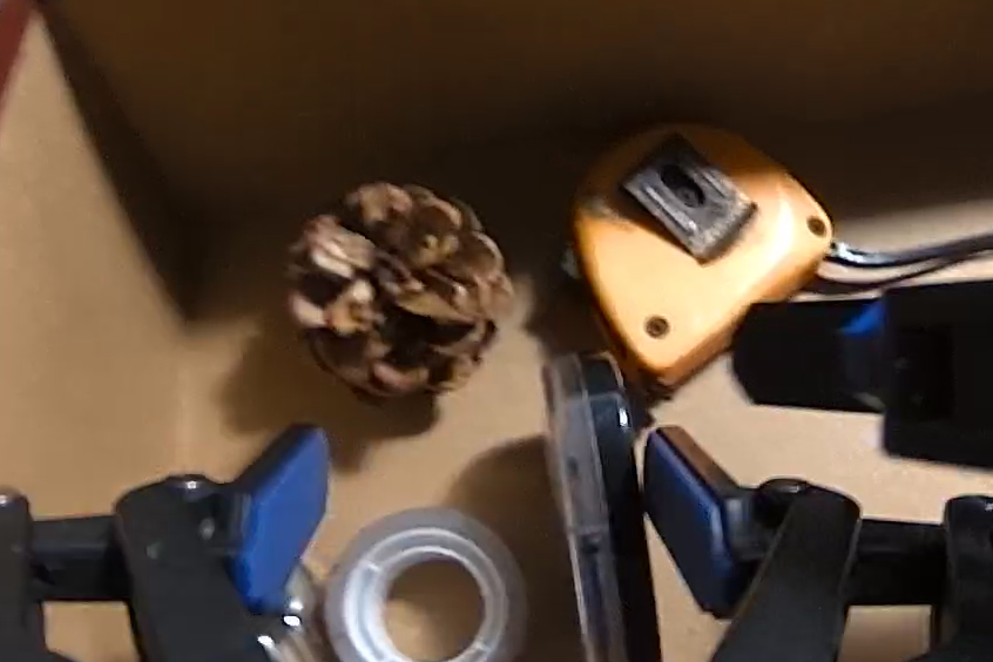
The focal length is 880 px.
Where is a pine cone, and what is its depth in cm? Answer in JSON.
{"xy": [399, 291], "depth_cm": 18.9}
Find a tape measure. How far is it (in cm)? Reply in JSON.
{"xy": [693, 250], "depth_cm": 20.4}
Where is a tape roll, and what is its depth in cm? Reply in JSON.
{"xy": [425, 596], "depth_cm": 18.5}
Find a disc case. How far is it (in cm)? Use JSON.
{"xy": [593, 508], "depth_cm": 15.5}
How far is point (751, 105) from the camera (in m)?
0.23
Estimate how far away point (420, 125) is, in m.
0.22
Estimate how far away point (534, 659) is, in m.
0.18
